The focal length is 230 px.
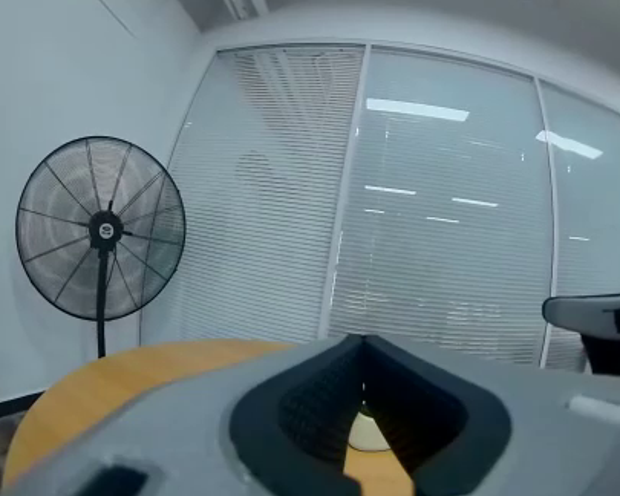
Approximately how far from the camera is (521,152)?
847 millimetres

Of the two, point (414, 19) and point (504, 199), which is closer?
point (504, 199)

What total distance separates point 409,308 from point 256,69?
1654mm

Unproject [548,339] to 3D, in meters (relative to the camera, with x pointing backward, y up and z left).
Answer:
(-0.753, -0.507, -1.150)

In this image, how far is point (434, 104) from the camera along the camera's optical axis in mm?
982

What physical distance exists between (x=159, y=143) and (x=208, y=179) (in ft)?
1.711

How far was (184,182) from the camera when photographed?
4.213 ft

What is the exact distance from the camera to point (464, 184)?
3.023 feet

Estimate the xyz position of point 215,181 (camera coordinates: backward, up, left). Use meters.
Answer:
(-1.232, 0.351, 0.526)

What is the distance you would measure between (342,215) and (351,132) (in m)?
0.435

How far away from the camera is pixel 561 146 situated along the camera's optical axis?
0.775 m

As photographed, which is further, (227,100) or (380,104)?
(227,100)

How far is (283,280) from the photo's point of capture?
109.3 centimetres

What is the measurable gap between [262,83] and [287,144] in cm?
50.3

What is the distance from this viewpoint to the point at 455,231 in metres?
0.922

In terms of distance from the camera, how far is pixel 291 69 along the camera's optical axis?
3.944 feet

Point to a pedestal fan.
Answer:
(101, 233)
